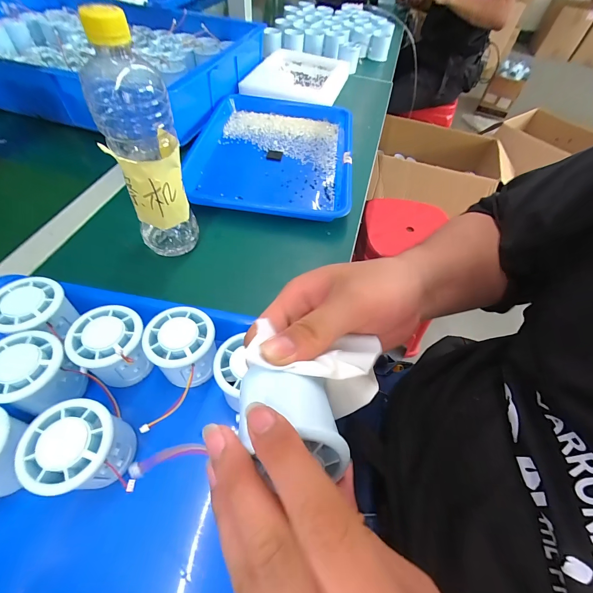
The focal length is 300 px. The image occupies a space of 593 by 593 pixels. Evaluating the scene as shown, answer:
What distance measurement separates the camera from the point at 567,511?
0.195 metres

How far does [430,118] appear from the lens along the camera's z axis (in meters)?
1.486

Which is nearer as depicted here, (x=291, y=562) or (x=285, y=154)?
(x=291, y=562)

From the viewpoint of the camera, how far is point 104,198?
388 millimetres

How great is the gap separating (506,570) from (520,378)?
0.133 meters

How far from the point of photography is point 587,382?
0.187 meters

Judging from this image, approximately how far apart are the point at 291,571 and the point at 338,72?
36.14 inches

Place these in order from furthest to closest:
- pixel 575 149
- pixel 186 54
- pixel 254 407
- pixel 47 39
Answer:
pixel 575 149 > pixel 47 39 > pixel 186 54 > pixel 254 407

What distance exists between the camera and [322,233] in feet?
1.423

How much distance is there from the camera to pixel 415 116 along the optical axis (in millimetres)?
1437

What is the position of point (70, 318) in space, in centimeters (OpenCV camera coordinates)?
(-20.8, 2.1, 27.6)

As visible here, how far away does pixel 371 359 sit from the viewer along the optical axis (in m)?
0.176

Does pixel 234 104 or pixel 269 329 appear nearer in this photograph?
pixel 269 329

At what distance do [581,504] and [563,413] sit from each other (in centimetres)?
5.4

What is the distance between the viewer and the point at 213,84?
1.854 feet

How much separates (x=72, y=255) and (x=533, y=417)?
495mm

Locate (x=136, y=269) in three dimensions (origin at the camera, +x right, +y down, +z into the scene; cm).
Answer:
(-19.9, -3.2, 37.4)

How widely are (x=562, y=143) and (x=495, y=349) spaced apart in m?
1.967

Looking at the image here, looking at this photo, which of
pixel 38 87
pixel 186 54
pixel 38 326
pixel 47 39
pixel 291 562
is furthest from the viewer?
pixel 47 39

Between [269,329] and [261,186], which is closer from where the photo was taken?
[269,329]

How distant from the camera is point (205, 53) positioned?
653mm

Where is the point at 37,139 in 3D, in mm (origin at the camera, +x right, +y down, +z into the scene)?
(-506, -306, 595)

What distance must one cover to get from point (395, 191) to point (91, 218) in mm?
1082
